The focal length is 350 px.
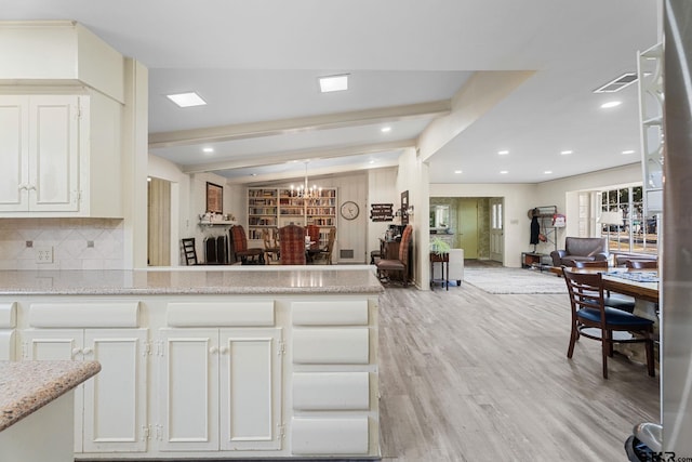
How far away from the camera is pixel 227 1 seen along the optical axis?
185 centimetres

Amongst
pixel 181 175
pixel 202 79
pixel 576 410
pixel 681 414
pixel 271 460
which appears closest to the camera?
pixel 681 414

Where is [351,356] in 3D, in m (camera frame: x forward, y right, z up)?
(1.78, 0.03, -0.64)

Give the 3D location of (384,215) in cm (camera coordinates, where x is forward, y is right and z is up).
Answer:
(928, 102, 40)

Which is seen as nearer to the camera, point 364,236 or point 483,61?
point 483,61

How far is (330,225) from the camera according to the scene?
10469mm

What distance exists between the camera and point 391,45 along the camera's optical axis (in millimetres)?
2320

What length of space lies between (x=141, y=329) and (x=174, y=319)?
0.18 meters

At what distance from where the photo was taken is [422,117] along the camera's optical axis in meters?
4.84

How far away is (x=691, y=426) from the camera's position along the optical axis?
36.7 inches

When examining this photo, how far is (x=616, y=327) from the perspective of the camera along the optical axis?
2.76 meters

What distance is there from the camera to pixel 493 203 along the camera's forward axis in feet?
39.0

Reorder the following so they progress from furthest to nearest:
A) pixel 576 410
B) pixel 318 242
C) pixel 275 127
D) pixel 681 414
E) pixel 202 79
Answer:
pixel 318 242
pixel 275 127
pixel 202 79
pixel 576 410
pixel 681 414

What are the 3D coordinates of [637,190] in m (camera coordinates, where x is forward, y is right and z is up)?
(7.22, 6.01, 0.83)

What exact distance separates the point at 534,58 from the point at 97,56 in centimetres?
292

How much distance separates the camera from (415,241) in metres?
7.04

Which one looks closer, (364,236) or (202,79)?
(202,79)

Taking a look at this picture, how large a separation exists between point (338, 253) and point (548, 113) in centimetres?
717

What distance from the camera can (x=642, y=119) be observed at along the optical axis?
1.12 metres

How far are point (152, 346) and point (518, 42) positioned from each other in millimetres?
2820

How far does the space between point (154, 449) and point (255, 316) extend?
33.8 inches

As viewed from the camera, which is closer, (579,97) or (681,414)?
(681,414)

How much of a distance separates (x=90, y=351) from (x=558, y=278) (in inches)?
339
